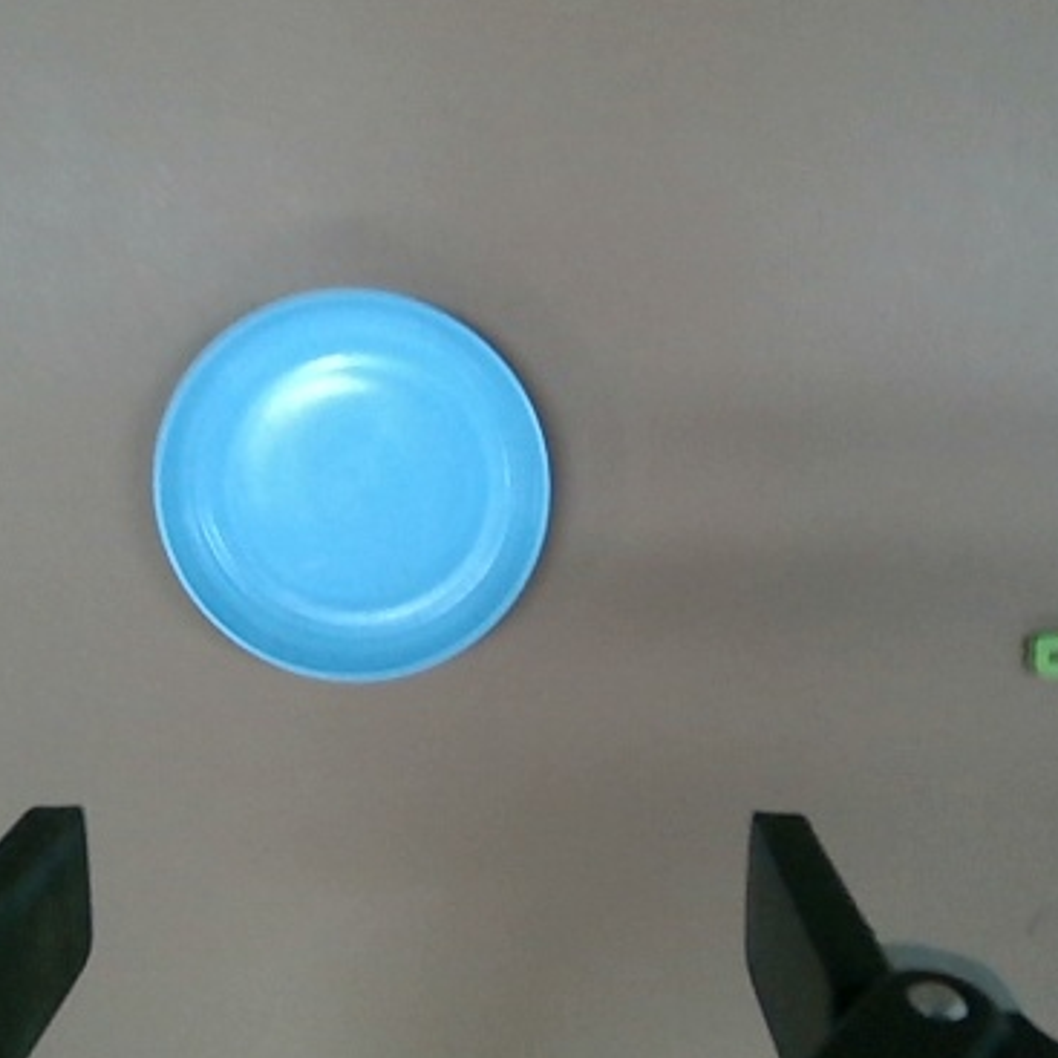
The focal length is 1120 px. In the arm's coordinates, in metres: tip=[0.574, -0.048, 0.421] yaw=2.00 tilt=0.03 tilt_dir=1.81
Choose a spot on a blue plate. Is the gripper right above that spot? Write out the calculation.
Blue plate: pixel (353, 456)
Going straight down, the gripper lands at: (442, 496)
Error right in the image: about -0.046 m
Error up in the image: about 0.021 m
Image right, in the arm's axes = (cos(yaw), sin(yaw)) = (cos(2.00), sin(2.00)) = (-0.416, 0.909)
Image up, in the arm's axes = (-sin(yaw), cos(yaw)) = (-0.909, -0.416)
Move = error right * image right + error up * image up = -0.046 * (-0.416, 0.909) + 0.021 * (-0.909, -0.416) = (0.000, -0.051) m
Goal = tip + move = (0.574, -0.048) + (0.000, -0.051) = (0.574, -0.099) m
Length of the move = sqrt(0.000^2 + (-0.051)^2) = 0.051 m
Lined up (within 0.02 m)? 0.051 >= 0.02, so no
